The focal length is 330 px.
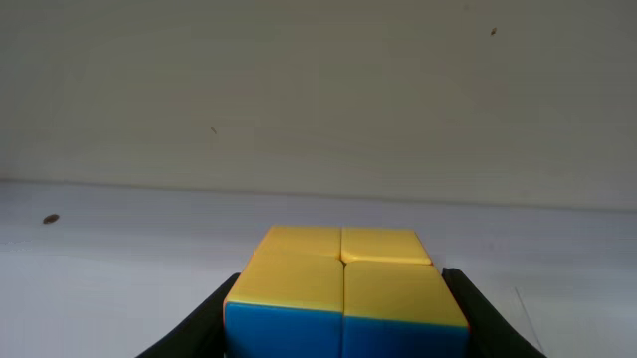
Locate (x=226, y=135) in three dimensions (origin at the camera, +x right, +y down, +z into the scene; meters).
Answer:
(-0.055, -0.028, 0.197)

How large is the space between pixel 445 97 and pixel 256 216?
13.0 cm

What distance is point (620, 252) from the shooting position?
170 millimetres

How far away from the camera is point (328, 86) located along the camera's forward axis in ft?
0.577

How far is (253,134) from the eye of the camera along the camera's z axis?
0.195m

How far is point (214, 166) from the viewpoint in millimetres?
210

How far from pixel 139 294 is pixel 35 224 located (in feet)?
0.352

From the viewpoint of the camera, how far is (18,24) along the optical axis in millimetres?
170

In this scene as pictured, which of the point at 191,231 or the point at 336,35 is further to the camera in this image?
the point at 191,231

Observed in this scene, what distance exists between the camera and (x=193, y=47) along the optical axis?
6.69 inches

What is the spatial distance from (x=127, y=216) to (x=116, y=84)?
0.082m

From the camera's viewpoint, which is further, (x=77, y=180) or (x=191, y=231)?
(x=77, y=180)

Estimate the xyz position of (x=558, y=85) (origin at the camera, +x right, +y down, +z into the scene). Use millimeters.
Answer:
(122, -49, 163)

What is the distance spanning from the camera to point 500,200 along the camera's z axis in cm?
20.4

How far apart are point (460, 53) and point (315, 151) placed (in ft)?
0.306

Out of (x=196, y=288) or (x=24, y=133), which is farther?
(x=24, y=133)

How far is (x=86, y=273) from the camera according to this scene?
171 millimetres
